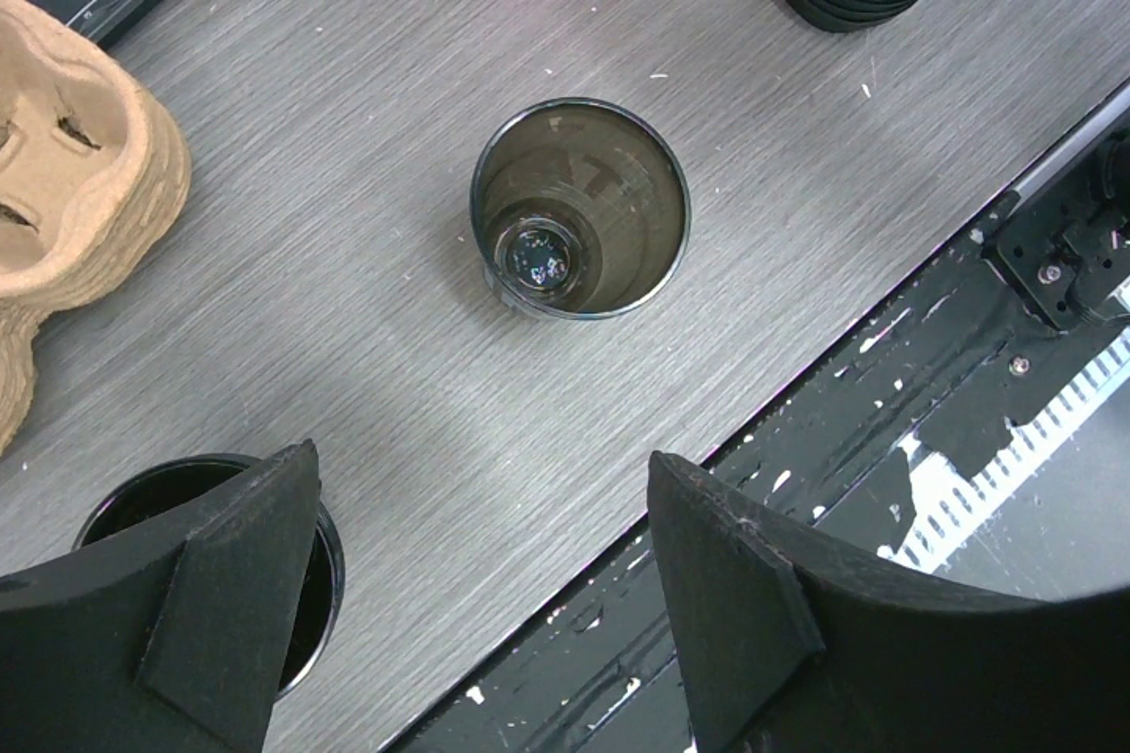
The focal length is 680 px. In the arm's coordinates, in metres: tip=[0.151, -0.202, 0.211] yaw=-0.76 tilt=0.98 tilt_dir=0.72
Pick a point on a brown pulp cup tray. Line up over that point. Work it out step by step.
Brown pulp cup tray: pixel (10, 171)
Where the gripper would land: (435, 454)
Gap right in the image: about -0.185 m
Gap up in the image: about 0.122 m
Image right, in the arm's axes = (cos(yaw), sin(yaw)) = (cos(-0.76), sin(-0.76)) = (0.725, -0.689)
Image up, in the arm's axes = (-sin(yaw), cos(yaw)) = (0.689, 0.725)
Move = gap right * image right + gap up * image up = -0.185 * (0.725, -0.689) + 0.122 * (0.689, 0.725) = (-0.050, 0.216) m
New position = tip + move = (0.151, -0.202) + (-0.050, 0.216) = (0.101, 0.014) m
Distance to move = sqrt((-0.050)^2 + 0.216^2) = 0.222 m
Lined up to begin with (within 0.02 m)? 0.222 >= 0.02, so no
